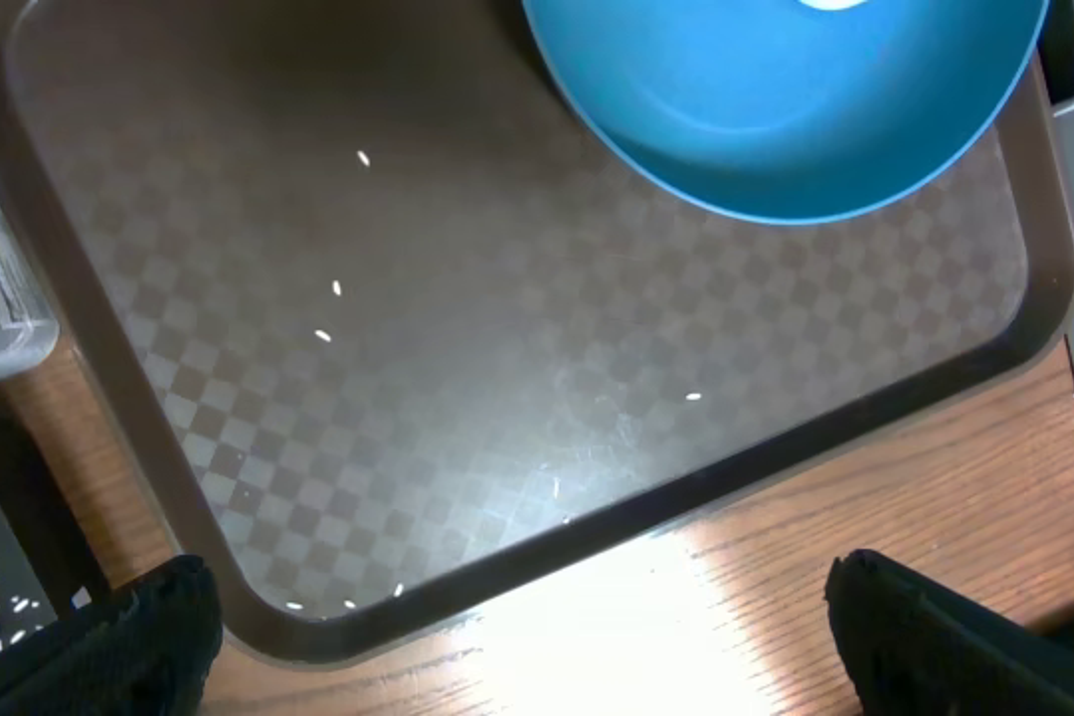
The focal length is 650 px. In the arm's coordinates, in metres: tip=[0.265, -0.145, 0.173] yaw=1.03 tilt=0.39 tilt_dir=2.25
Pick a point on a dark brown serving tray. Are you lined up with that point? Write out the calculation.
Dark brown serving tray: at (450, 358)
Going straight down, the gripper lands at: (457, 401)
Offset right in the picture: about -0.003 m
Offset up in the picture: about 0.018 m
Picture right, in the arm's axes = (cos(yaw), sin(yaw)) = (cos(1.03), sin(1.03)) = (0.515, 0.857)
Picture up, in the arm's axes = (-sin(yaw), cos(yaw)) = (-0.857, 0.515)
Move = offset right * picture right + offset up * picture up = -0.003 * (0.515, 0.857) + 0.018 * (-0.857, 0.515) = (-0.017, 0.007) m
New position = tip + move = (0.265, -0.145) + (-0.017, 0.007) = (0.248, -0.138) m
Length of the move = sqrt((-0.017)^2 + 0.007^2) = 0.018 m
Lined up (within 0.02 m)? 0.018 < 0.02, so yes
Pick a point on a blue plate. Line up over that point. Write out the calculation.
Blue plate: at (786, 108)
Going straight down, the gripper lands at: (457, 401)
Offset right in the picture: about 0.140 m
Offset up in the picture: about 0.126 m
Picture right, in the arm's axes = (cos(yaw), sin(yaw)) = (cos(1.03), sin(1.03)) = (0.515, 0.857)
Picture up, in the arm's axes = (-sin(yaw), cos(yaw)) = (-0.857, 0.515)
Move = offset right * picture right + offset up * picture up = 0.140 * (0.515, 0.857) + 0.126 * (-0.857, 0.515) = (-0.036, 0.185) m
New position = tip + move = (0.265, -0.145) + (-0.036, 0.185) = (0.229, 0.040) m
Length of the move = sqrt((-0.036)^2 + 0.185^2) = 0.188 m
Lined up before the move (within 0.02 m)? 0.188 >= 0.02, so no
